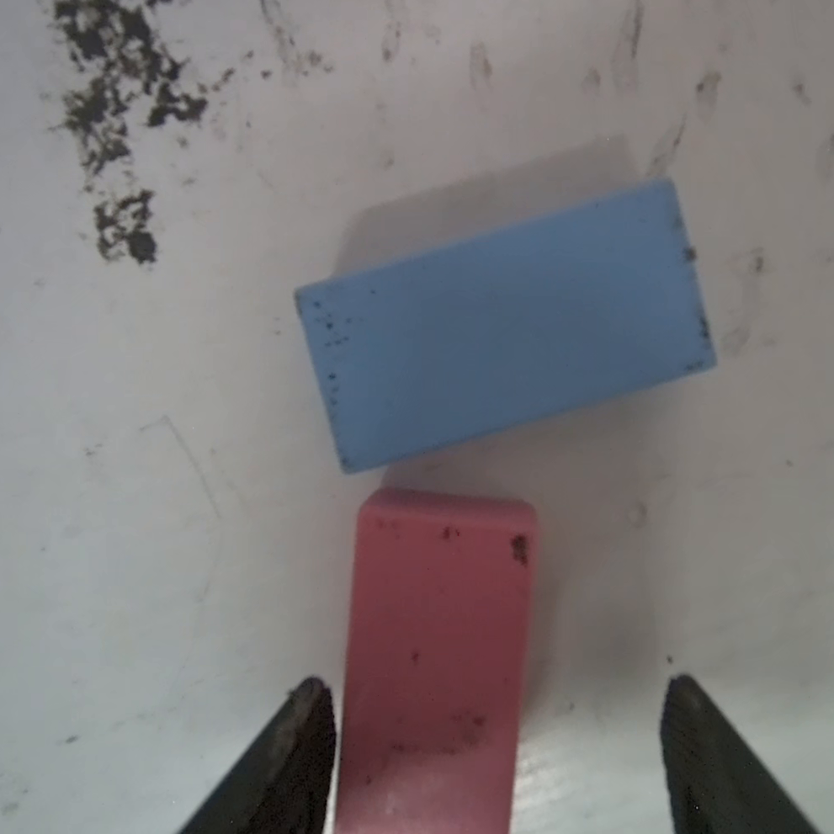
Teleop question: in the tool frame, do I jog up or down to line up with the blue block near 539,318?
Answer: Up
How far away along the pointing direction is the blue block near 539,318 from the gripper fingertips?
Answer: Approx. 2.0 cm
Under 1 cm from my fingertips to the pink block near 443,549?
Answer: Nope
